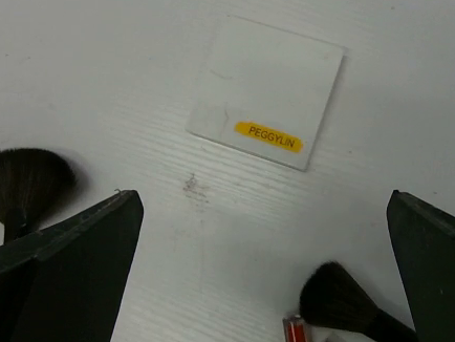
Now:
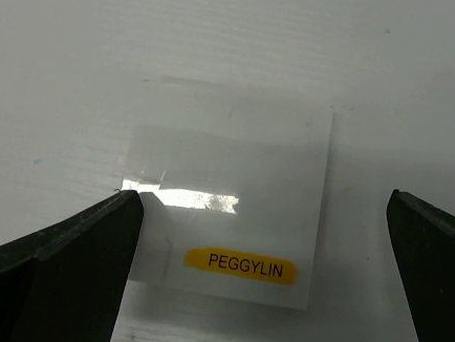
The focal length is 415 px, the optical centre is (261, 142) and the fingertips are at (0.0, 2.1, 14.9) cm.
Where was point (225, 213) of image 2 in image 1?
[264, 103]
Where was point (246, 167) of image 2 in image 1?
[282, 78]
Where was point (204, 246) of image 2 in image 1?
[248, 120]
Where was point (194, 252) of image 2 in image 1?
[241, 123]
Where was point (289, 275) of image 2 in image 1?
[297, 147]
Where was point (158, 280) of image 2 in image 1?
[216, 137]
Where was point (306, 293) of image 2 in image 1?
[306, 160]
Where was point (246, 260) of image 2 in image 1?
[272, 134]
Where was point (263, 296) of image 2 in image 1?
[279, 157]
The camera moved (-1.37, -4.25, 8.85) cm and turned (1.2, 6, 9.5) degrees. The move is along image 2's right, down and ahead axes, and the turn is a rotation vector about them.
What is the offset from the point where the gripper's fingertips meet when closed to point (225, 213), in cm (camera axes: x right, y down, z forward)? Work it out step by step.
In image 1: (264, 103)
Lens distortion: small
Without the rotation = (264, 103) rotated by (-1.2, -6, -9.5) degrees = (215, 115)
Disparity in y = 115 - 213 = -98 px
Pixels from centre = 115 - 142 = -27 px
Depth = (focal length * move down - pixels from centre * move ahead) / disparity = (415 * (-4.25) - (-27) * 8.85) / (-98) = (-1763.75 - (-238.95)) / (-98) = -1524.8 / (-98) = 15.6 cm
Right of the camera = (x - centre x) * depth / focal length = (225 - 261) * 15.6 / 415 = -1.4 cm
Down from the camera = (y - centre y) * depth / focal length = (213 - 142) * 15.6 / 415 = 2.7 cm
Offset = (right, down, depth) - fingertips = (-1.4, 2.7, 15.6) - (0.0, 2.1, 14.9) = (-1.4, 0.6, 0.7) cm
Between the fingers? yes
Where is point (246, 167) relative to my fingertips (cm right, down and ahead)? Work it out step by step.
In image 1: (282, 78)
Lens distortion: small
Without the rotation = (282, 78) rotated by (-1.2, -6, -9.5) degrees = (229, 88)
Disparity in y = 88 - 167 = -79 px
Pixels from centre = 88 - 142 = -54 px
Depth = (focal length * move down - pixels from centre * move ahead) / disparity = (415 * (-4.25) - (-54) * 8.85) / (-79) = (-1763.75 - (-477.9)) / (-79) = -1285.85 / (-79) = 16.3 cm
Right of the camera = (x - centre x) * depth / focal length = (246 - 261) * 16.3 / 415 = -0.6 cm
Down from the camera = (y - centre y) * depth / focal length = (167 - 142) * 16.3 / 415 = 1.0 cm
Offset = (right, down, depth) - fingertips = (-0.6, 1.0, 16.3) - (0.0, 2.1, 14.9) = (-0.6, -1.1, 1.4) cm
Between the fingers? no
